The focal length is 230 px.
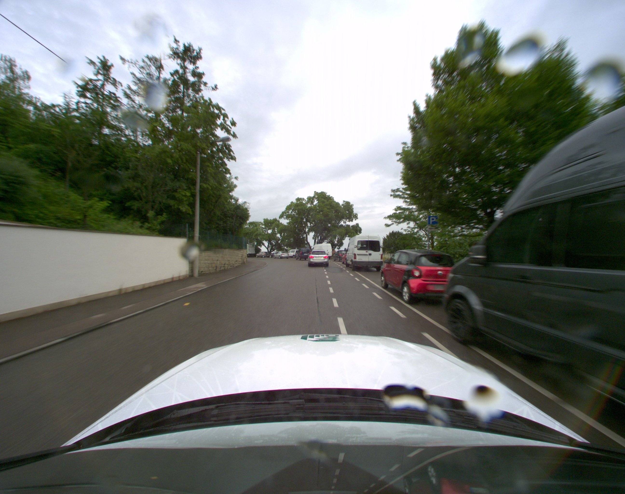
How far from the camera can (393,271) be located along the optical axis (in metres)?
7.88

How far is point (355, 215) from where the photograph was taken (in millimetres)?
47759

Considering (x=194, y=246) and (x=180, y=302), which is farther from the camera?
(x=194, y=246)

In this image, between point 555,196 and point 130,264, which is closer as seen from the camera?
point 555,196

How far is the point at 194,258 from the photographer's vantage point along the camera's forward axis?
1384 centimetres

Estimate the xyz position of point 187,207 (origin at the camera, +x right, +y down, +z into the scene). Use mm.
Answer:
(-7294, -2142, 13232)

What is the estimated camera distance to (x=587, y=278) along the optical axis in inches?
84.2

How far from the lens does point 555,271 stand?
2.40 meters

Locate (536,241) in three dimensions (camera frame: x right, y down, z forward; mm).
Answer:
(2481, -46, 2640)

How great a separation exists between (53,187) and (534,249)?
16755mm

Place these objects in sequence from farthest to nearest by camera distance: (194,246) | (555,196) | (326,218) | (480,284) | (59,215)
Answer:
(326,218)
(194,246)
(59,215)
(480,284)
(555,196)

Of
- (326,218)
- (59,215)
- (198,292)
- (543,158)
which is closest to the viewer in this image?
(543,158)

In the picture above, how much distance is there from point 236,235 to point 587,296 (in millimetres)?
26748

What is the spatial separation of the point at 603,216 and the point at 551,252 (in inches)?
21.2

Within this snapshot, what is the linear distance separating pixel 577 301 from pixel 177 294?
991 cm

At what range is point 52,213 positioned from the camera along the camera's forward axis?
386 inches

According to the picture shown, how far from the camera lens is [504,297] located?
304 centimetres

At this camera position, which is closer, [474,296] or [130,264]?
[474,296]

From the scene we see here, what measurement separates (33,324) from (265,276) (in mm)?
9081

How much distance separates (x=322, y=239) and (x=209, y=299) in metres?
46.5

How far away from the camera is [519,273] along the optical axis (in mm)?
2836

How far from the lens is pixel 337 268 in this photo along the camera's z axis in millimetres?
17466

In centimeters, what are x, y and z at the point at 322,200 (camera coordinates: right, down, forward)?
(102, -870, 4541)
